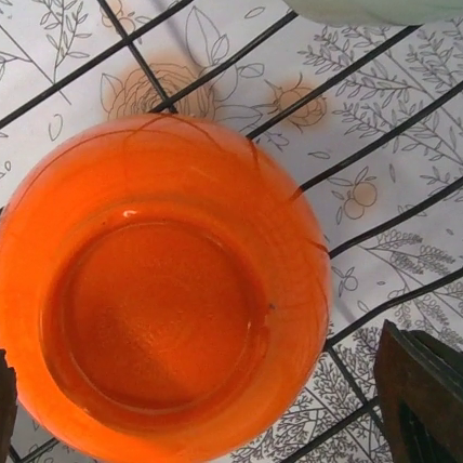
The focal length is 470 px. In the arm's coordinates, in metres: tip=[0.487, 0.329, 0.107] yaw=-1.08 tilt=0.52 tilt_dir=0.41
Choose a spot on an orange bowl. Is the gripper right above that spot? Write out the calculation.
Orange bowl: pixel (158, 270)
Going straight down, the gripper lands at: (192, 354)
Error right in the picture ~ -0.008 m
Error up in the picture ~ 0.020 m
Picture right, in the arm's axes = (cos(yaw), sin(yaw)) = (cos(-1.08), sin(-1.08)) = (0.471, -0.882)
Picture up, in the arm's axes = (-sin(yaw), cos(yaw)) = (0.882, 0.471)
Move = error right * picture right + error up * picture up = -0.008 * (0.471, -0.882) + 0.020 * (0.882, 0.471) = (0.014, 0.016) m
Target = tip + move = (0.487, 0.329) + (0.014, 0.016) = (0.501, 0.345) m
Length of the move = sqrt(0.014**2 + 0.016**2) = 0.021 m
Lined up (within 0.02 m)? 0.021 >= 0.02, so no
